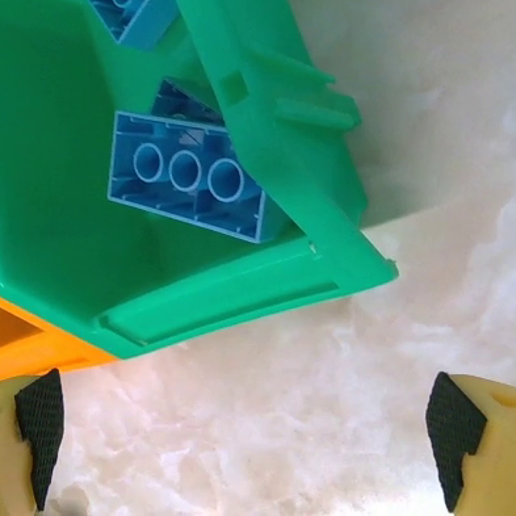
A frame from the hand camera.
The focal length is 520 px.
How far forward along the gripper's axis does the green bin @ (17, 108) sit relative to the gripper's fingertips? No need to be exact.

Around 13 centimetres

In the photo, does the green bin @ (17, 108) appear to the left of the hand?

Yep

